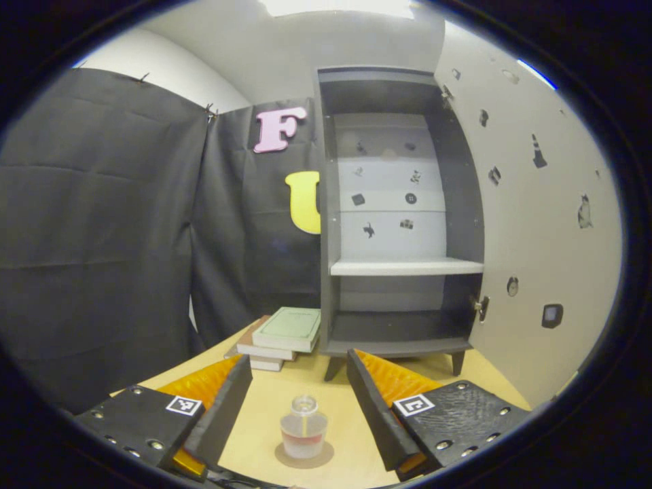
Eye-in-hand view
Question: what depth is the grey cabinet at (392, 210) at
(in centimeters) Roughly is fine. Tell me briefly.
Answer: Seen from the camera, the grey cabinet at (392, 210) lies at a depth of 73 cm.

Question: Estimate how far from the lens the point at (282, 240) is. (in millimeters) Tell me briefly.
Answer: From the lens, the point at (282, 240) is about 1000 mm away.

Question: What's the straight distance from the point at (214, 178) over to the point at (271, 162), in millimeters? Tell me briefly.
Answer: Measured point to point, the point at (214, 178) and the point at (271, 162) are 346 mm apart.

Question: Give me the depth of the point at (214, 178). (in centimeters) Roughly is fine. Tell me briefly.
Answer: The distance between the lens and the point at (214, 178) is 104 cm.

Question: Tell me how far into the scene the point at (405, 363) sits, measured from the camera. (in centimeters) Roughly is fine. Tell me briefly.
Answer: Measured from the camera, the point at (405, 363) is 54 cm away.

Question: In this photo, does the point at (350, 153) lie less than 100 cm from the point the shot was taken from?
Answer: Yes

